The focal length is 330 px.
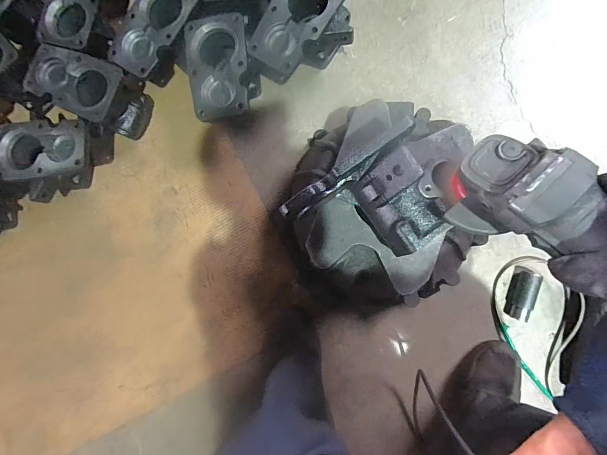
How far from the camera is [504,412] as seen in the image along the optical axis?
1.672ft

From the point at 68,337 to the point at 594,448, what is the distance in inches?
32.92

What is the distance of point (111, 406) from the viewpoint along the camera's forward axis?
2.192 ft

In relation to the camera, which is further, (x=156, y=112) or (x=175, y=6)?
(x=156, y=112)

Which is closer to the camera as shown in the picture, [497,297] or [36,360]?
[497,297]

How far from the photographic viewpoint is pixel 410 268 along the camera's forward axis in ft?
1.50

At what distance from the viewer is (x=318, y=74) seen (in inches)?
26.63

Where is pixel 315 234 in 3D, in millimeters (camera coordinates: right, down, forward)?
(18, 10, 476)

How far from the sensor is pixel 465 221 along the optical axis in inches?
12.79

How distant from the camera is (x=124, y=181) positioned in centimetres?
70.2

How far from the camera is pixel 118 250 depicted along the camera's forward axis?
70.2cm

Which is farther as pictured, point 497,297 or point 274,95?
point 274,95

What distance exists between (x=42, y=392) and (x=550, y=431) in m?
0.86

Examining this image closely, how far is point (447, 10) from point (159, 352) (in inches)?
35.91

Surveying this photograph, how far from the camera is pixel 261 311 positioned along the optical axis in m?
0.66

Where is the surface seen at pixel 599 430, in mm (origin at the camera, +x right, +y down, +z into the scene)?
(197, 135, 217)

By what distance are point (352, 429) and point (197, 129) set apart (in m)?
0.68

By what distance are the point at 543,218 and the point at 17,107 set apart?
1.01 meters

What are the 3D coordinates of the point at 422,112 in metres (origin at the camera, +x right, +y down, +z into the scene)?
(0.203, -0.196, 0.558)

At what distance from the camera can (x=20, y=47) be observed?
662 mm

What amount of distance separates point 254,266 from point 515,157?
0.51 m
